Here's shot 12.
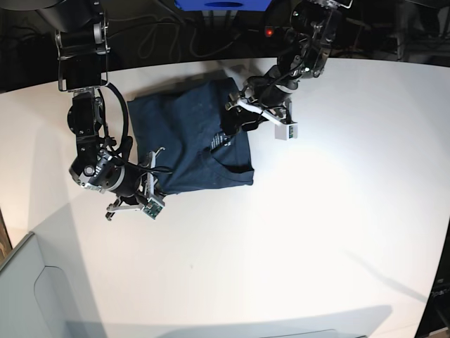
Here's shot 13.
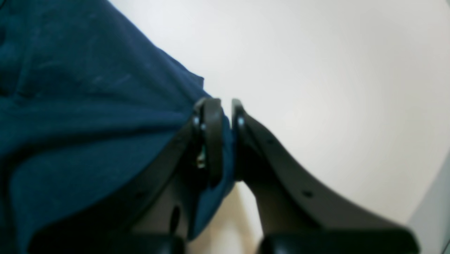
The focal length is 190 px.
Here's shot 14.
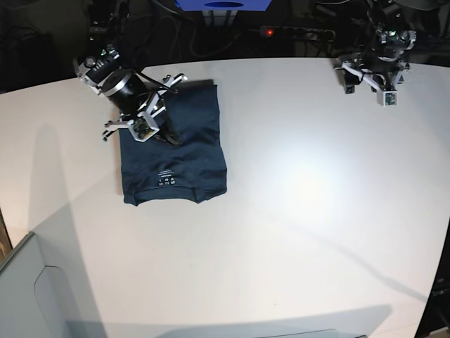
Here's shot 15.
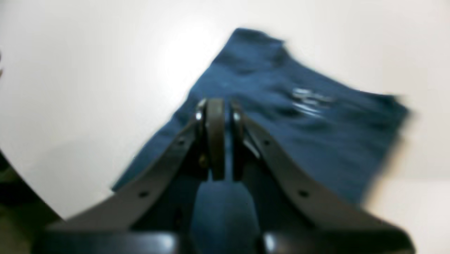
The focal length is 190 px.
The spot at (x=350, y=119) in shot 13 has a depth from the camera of 20 centimetres.
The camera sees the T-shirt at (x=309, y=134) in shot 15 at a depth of 21 centimetres.
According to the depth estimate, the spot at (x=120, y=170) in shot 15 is 20 centimetres from the camera.
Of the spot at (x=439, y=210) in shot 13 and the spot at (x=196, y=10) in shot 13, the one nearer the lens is the spot at (x=196, y=10) in shot 13.
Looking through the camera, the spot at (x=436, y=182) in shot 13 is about 22 centimetres away.
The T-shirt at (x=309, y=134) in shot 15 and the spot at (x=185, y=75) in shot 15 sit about 16 centimetres from each other.
